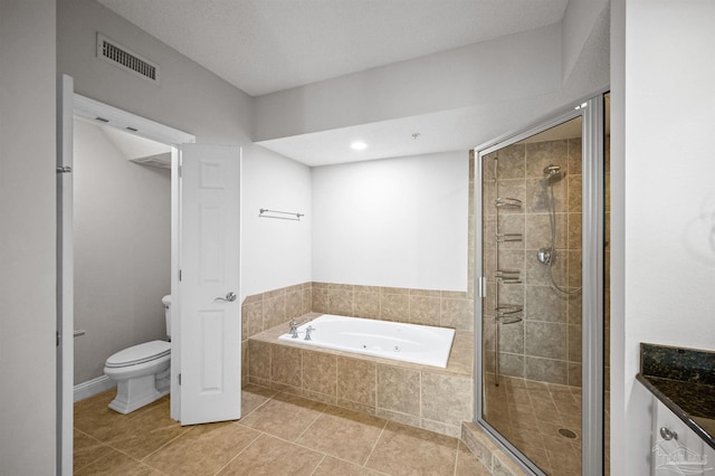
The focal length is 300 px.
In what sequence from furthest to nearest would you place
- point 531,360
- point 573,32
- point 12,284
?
1. point 531,360
2. point 573,32
3. point 12,284

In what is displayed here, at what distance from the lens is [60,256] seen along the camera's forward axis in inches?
56.0

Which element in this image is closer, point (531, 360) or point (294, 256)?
point (531, 360)

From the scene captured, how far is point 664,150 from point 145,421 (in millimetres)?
3255

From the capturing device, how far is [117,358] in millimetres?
2389

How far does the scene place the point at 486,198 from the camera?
83.0 inches

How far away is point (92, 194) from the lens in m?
2.73

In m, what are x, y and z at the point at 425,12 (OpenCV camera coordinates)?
(0.40, -1.33, 1.75)

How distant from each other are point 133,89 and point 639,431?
2.93 m

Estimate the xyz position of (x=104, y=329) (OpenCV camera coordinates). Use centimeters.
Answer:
(-237, 85, 278)

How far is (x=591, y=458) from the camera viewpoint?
4.38 feet

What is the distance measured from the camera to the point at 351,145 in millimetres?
2863

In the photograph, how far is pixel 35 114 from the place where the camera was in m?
1.13

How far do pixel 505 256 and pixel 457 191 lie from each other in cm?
122

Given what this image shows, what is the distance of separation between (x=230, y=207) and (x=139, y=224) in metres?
1.62

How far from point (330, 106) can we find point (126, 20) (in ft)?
4.46

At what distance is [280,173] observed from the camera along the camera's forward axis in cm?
319

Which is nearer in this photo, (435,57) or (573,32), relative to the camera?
(573,32)

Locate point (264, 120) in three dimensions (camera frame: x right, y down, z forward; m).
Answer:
(-0.86, -1.08, 2.72)

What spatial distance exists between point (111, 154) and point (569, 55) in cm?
375

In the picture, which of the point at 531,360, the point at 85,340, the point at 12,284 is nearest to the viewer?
the point at 12,284

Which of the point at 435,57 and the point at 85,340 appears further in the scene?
the point at 85,340

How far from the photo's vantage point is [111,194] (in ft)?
9.41
